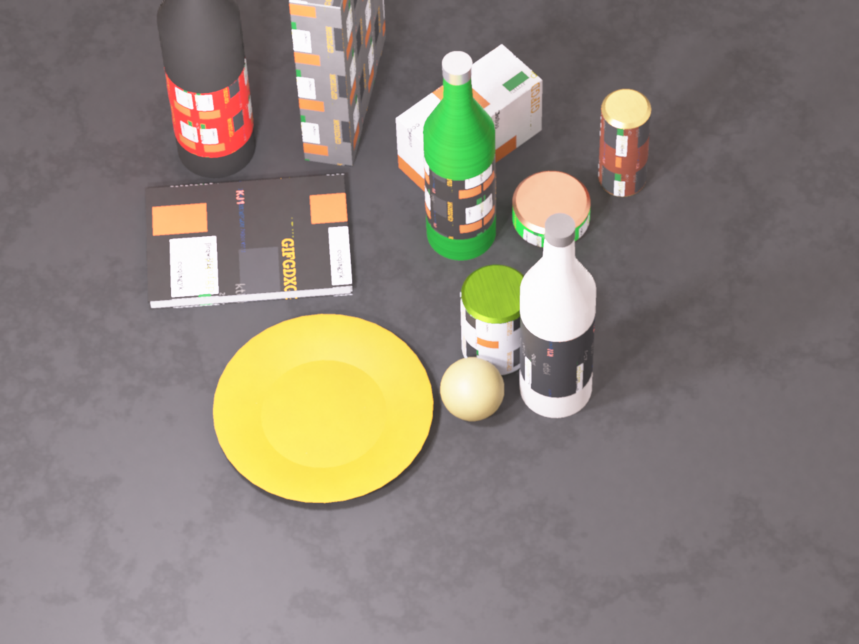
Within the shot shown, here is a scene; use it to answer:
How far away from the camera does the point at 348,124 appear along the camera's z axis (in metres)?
3.205

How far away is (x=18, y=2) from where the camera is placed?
3412 millimetres

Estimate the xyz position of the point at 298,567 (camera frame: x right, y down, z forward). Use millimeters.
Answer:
(-134, 251, 3002)

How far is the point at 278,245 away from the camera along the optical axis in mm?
3199

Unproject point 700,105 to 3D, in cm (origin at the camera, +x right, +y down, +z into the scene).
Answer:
(30.5, -24.4, 330.9)

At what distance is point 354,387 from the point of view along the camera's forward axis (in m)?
3.112

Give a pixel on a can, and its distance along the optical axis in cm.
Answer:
(624, 142), 315.4 cm

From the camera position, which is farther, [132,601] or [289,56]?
[289,56]

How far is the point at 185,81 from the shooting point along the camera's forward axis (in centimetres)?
312.6

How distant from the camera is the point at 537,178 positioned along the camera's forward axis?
3.216 metres

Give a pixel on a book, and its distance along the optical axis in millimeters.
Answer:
[247, 242], 3202 millimeters

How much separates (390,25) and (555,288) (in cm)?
58.6

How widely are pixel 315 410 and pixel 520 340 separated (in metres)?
0.229

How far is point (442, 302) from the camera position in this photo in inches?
124.92

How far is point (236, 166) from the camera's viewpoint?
3.263 m

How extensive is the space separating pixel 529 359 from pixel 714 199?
1.149 ft

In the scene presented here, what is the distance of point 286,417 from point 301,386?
4.1 centimetres

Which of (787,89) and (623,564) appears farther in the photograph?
(787,89)
